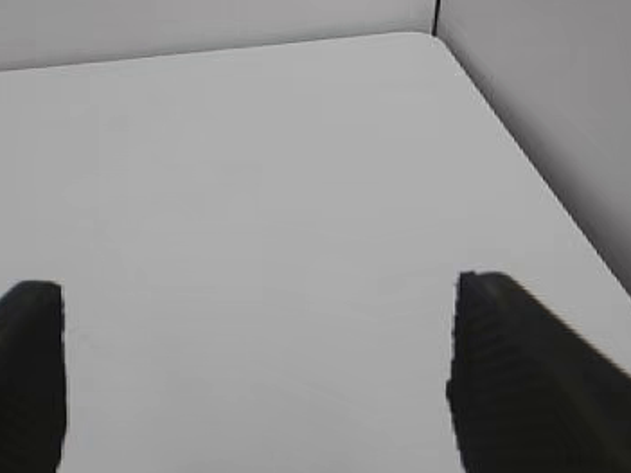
From where the picture was taken, pixel (493, 193) is about 600 millimetres away.
Measured from the camera, the table at pixel (248, 155) is 626 millimetres away.
Looking through the camera, pixel (529, 225) is about 575 millimetres away.
Between pixel (407, 252) and pixel (392, 446), the more distant from the lens is pixel (407, 252).
Comparing pixel (604, 331) with pixel (439, 51), the nearer to the camera is pixel (604, 331).
In camera coordinates, pixel (218, 119) has a depth of 658 millimetres.
Between pixel (218, 119) and the table at pixel (248, 155), the distance is 51 millimetres.
